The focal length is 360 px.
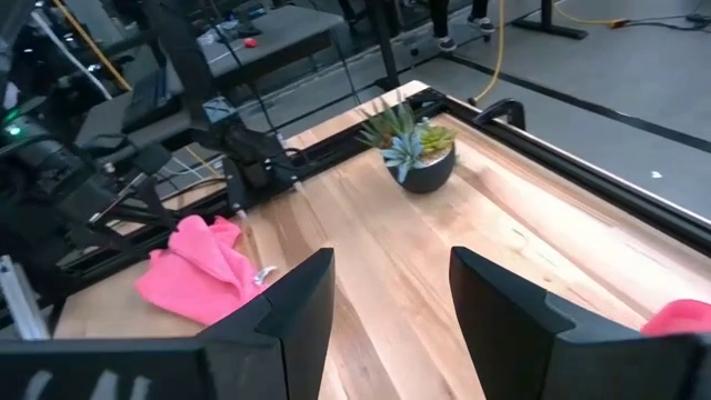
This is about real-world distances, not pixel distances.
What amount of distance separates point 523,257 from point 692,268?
0.481ft

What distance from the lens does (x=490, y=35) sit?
318.2 centimetres

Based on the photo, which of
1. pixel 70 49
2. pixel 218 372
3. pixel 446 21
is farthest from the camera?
pixel 446 21

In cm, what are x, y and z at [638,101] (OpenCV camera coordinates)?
(149.3, -54.1, 192.9)

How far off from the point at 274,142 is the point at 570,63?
2.553 meters

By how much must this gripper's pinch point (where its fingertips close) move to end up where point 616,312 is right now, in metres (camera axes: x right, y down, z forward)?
(0.221, 0.084, 0.217)

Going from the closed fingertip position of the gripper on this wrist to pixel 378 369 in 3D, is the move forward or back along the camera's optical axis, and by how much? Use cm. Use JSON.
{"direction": "forward", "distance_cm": 23.8}

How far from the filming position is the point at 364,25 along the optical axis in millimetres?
3444

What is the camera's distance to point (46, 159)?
1.228 ft

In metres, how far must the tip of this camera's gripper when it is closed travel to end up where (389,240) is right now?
0.367

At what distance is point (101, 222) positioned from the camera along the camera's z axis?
412 mm

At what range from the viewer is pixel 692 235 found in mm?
353

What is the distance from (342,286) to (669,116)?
2120mm

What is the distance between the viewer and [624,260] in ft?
1.187

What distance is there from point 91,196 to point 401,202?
1.229ft

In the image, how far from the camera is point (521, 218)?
0.440 metres

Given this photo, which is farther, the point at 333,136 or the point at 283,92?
the point at 283,92

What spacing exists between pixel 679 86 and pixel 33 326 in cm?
273.8

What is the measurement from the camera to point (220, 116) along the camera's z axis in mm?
535

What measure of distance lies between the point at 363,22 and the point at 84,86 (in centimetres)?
236.9

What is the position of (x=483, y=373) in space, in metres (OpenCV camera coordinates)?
(0.028, 0.040, 0.083)

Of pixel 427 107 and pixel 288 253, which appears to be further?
pixel 427 107

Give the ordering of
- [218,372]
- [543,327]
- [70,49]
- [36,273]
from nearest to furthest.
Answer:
1. [218,372]
2. [543,327]
3. [36,273]
4. [70,49]

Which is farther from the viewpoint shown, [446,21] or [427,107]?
[446,21]

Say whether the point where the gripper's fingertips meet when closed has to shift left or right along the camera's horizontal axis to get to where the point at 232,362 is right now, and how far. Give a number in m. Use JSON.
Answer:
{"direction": "left", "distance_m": 0.025}

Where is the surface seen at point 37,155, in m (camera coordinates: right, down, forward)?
(-0.341, -0.048, 0.371)

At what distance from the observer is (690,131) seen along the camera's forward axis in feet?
5.446
